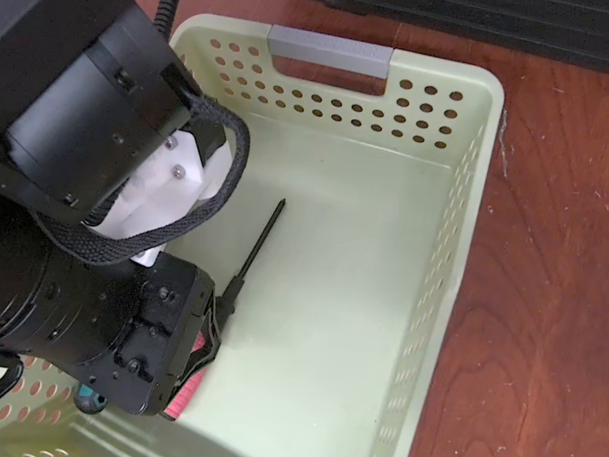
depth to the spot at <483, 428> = 28.6 centimetres
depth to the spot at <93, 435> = 30.1 centimetres
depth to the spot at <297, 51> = 30.1 centimetres
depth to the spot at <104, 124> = 12.4 centimetres
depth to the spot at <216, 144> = 25.1 centimetres
